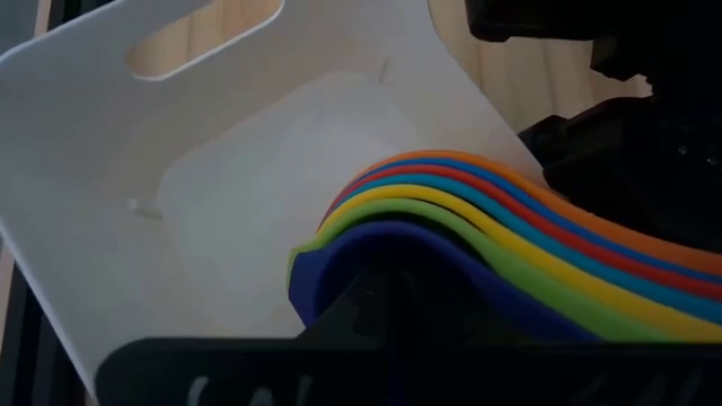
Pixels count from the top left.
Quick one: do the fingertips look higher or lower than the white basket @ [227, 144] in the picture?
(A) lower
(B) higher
(A) lower
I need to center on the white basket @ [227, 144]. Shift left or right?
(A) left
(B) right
(A) left
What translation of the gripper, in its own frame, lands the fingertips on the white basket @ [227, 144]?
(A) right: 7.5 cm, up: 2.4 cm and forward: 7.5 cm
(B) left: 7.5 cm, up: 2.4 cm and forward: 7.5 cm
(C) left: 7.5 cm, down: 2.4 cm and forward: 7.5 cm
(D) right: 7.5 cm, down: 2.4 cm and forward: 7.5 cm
(B) left: 7.5 cm, up: 2.4 cm and forward: 7.5 cm
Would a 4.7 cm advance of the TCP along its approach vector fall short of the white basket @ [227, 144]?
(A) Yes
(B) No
(A) Yes
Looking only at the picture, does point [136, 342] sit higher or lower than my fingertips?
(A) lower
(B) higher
(A) lower
